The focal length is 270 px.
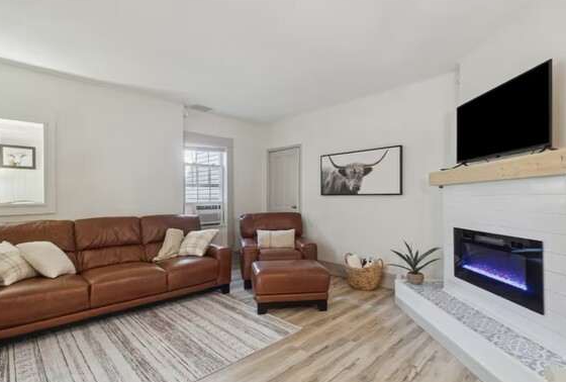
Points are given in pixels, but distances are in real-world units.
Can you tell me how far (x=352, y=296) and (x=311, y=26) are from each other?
2832mm

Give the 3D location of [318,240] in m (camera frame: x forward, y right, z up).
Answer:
(4.52, 0.58, -0.81)

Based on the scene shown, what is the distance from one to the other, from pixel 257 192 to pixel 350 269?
2.46 m

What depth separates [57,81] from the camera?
3.15 m

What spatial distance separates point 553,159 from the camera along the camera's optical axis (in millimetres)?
1757

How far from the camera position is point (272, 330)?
2.38 metres

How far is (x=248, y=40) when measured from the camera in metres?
2.48

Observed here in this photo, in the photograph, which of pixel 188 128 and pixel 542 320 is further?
pixel 188 128

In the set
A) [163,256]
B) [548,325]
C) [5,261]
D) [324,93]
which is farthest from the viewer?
[324,93]

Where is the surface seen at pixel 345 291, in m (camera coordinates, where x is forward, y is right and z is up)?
(3.43, 0.77, -1.26)

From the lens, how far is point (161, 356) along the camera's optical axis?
6.47 ft

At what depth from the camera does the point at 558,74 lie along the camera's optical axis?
2.04 metres

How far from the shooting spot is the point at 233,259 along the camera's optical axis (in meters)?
4.88

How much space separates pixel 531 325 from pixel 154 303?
3212 mm

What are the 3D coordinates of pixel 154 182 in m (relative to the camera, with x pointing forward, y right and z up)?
(3.89, -1.87, 0.12)

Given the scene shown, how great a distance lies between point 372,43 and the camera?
259 cm

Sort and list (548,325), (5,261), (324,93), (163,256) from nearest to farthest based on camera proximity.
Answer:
(548,325) < (5,261) < (163,256) < (324,93)

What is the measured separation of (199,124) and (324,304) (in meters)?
3.39

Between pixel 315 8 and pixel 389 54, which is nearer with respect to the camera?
pixel 315 8

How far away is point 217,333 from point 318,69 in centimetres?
286

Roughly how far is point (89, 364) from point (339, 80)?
11.9 feet

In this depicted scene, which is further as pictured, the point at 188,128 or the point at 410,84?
the point at 188,128

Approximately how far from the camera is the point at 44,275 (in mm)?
2388
